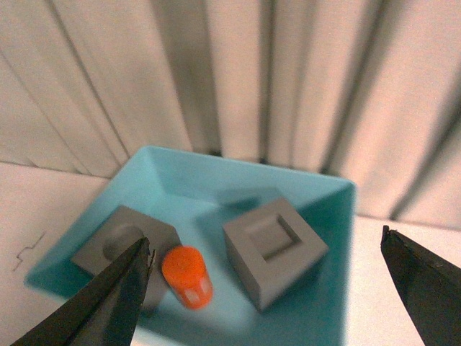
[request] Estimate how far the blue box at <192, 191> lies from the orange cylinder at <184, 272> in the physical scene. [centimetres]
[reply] 18.5 centimetres
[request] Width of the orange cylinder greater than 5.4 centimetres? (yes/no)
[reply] No
